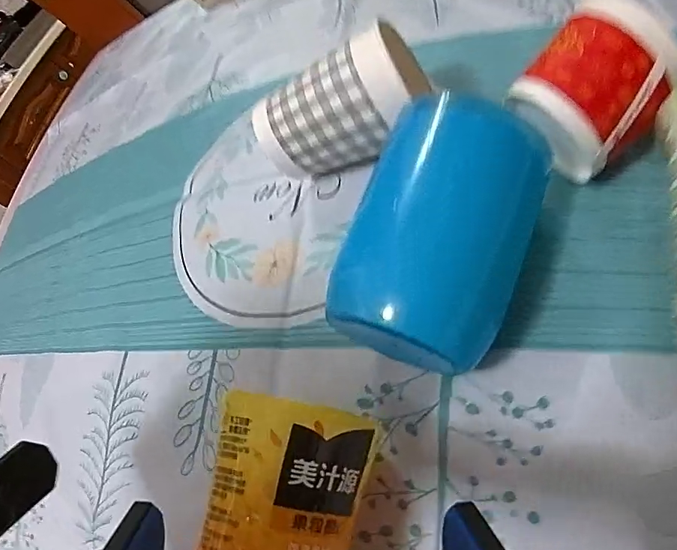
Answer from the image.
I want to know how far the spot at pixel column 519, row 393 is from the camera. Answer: Approximately 16.9 centimetres
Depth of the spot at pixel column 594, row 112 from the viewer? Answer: Approximately 16.0 centimetres
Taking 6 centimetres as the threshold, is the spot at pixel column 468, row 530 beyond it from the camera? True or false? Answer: True
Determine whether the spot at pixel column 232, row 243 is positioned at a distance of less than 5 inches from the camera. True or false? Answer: False
